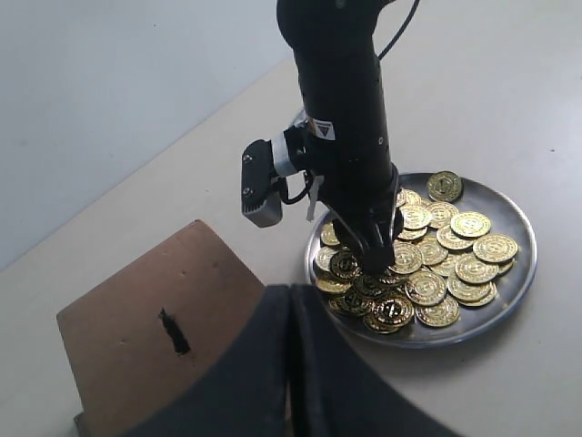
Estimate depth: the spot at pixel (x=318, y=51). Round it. roughly 26 cm
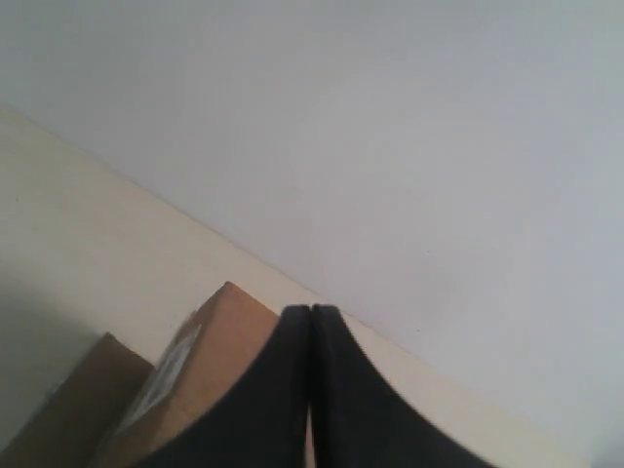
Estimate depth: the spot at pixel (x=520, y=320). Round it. roughly 82 cm
